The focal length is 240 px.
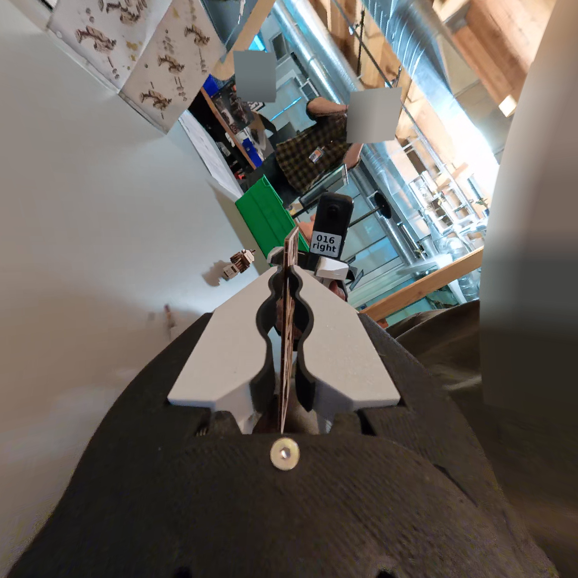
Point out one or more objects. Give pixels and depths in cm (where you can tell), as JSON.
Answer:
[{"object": "green bin", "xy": [262, 219], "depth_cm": 61.0}, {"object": "small wooden assembly", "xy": [239, 264], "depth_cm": 31.5}, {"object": "sheet", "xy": [287, 344]}]

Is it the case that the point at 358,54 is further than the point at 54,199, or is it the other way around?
the point at 358,54

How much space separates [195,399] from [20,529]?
78mm

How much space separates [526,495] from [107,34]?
1.906 feet

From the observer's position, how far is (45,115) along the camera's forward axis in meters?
0.183

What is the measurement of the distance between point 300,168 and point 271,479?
2.262 meters

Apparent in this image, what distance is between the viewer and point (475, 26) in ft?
8.476

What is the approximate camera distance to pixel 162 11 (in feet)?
0.996

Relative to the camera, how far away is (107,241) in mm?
173

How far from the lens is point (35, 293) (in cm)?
11.6

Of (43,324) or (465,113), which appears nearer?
(43,324)

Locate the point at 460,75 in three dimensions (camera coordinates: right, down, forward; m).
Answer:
(1.572, -1.962, 2.227)

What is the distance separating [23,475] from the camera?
0.083 metres

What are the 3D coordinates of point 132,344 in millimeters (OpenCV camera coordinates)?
(-95, 34, 147)

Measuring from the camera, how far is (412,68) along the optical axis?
250.2 centimetres

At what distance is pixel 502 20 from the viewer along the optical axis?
7.697 feet

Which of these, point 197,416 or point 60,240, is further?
point 60,240

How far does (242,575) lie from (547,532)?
0.739ft
